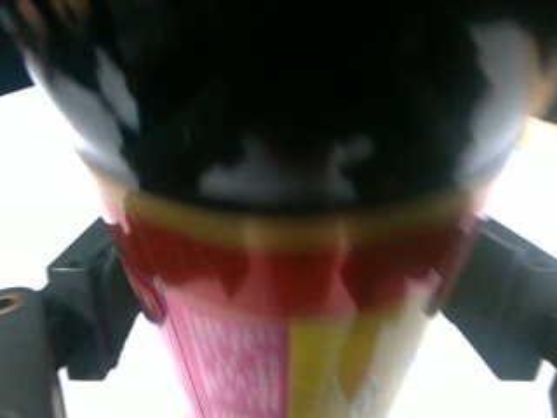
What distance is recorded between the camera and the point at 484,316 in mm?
83

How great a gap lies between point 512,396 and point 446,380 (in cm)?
2.4

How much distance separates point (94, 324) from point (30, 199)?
213mm

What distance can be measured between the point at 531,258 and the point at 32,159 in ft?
1.014

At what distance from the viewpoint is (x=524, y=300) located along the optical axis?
0.240 ft

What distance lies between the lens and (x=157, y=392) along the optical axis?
149 mm

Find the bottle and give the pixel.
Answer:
(281, 262)

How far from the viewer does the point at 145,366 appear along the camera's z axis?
0.157m

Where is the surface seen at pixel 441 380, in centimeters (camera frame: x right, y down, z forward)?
(6.5, 6.8, 15.4)

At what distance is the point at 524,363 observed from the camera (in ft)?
0.254

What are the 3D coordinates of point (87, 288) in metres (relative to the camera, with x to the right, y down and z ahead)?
(-0.036, 0.015, 0.068)

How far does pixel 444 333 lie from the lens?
17.0 centimetres

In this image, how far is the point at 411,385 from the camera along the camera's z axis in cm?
15.3

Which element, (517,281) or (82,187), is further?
(82,187)

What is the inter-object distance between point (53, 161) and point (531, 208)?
1.057 ft

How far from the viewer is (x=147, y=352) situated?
0.161 meters

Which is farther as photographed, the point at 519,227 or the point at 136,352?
the point at 519,227

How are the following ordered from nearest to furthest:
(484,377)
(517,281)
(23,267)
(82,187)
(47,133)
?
(517,281) → (484,377) → (23,267) → (82,187) → (47,133)
